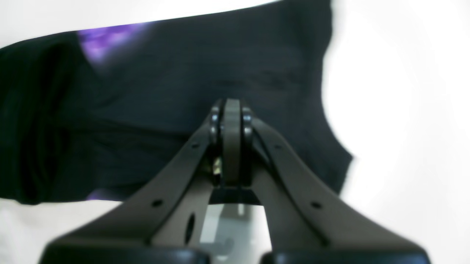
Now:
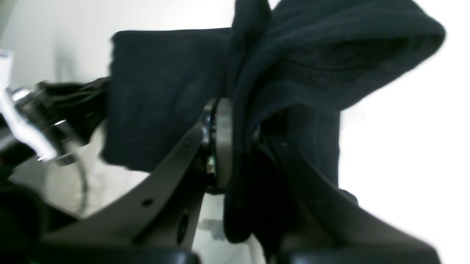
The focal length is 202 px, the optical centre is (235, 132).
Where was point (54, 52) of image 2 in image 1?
out of view
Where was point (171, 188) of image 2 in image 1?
on the gripper
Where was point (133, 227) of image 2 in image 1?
on the gripper
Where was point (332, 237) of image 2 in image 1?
on the gripper
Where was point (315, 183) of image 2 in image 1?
on the gripper
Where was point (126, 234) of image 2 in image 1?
on the gripper
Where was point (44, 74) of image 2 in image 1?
out of view
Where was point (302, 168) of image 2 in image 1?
on the gripper
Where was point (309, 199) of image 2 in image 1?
on the gripper
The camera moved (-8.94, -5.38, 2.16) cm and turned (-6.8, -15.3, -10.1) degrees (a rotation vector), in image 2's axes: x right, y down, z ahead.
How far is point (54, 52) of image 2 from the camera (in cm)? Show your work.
Same point in image 1: out of view, so can't triangulate
Estimated depth ~ 36.7 cm
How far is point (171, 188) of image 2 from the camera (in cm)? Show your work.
Same point in image 1: it moves with the camera, so can't triangulate
Estimated depth ~ 6.2 cm
